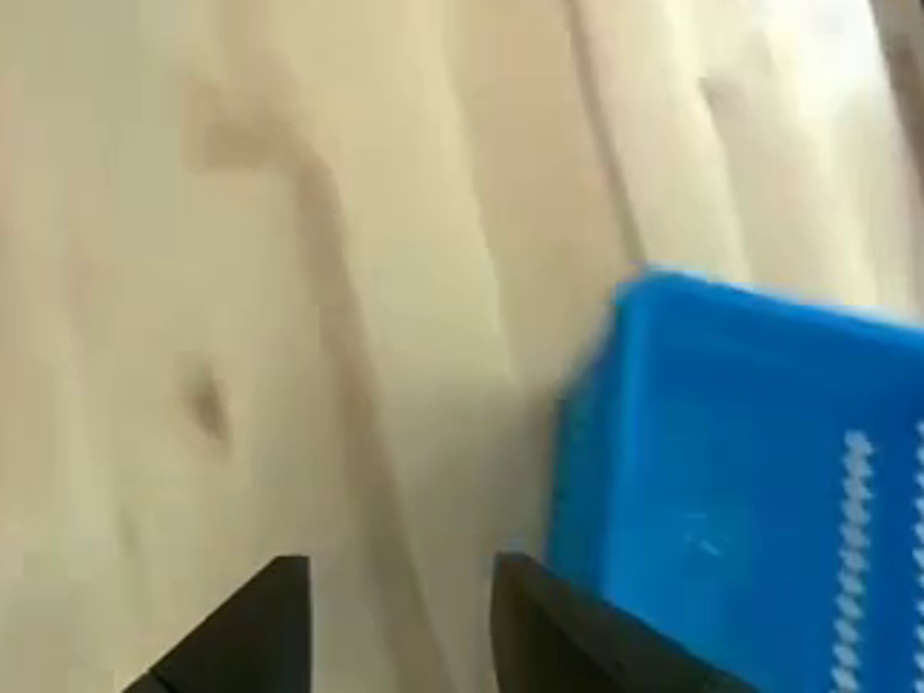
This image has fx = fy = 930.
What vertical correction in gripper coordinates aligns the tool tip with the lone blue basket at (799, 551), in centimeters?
6.8 cm down.
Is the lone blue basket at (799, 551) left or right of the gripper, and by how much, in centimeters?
13.0 cm right.
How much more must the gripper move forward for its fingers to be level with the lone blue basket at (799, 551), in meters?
Approx. 0.153 m.
